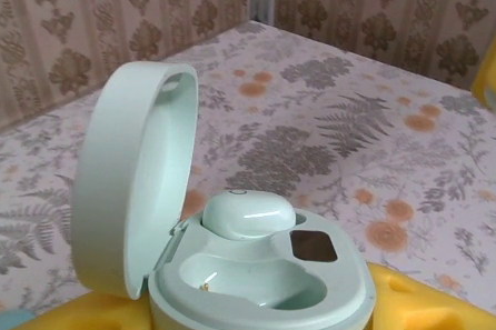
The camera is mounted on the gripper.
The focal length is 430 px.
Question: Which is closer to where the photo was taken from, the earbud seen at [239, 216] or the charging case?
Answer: The charging case.

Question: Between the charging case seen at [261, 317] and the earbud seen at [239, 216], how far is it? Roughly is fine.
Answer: 3 centimetres.

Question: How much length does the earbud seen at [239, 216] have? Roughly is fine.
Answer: 2 centimetres.

